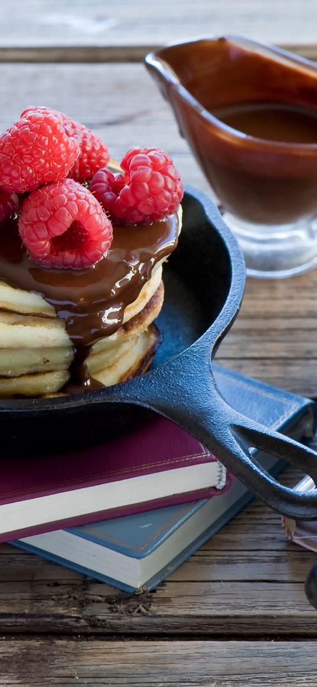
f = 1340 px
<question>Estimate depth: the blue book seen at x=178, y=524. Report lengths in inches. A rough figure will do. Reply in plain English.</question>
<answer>The blue book seen at x=178, y=524 lies at roughly 13 in from the camera.</answer>
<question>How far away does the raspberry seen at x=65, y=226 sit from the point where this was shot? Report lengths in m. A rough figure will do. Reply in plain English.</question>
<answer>The raspberry seen at x=65, y=226 is at a depth of 0.32 m.</answer>
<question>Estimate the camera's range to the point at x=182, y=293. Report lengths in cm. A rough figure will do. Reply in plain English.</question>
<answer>From where the picture was taken, the point at x=182, y=293 is about 41 cm away.</answer>
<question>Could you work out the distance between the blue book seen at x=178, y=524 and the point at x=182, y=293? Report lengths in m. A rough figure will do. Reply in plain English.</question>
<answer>The direct distance between the blue book seen at x=178, y=524 and the point at x=182, y=293 works out to 0.09 m.</answer>
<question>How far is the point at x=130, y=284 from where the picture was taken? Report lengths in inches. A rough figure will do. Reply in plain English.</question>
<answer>From where the picture was taken, the point at x=130, y=284 is about 13 in away.</answer>
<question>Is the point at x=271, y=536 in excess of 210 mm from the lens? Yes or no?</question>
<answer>Yes</answer>
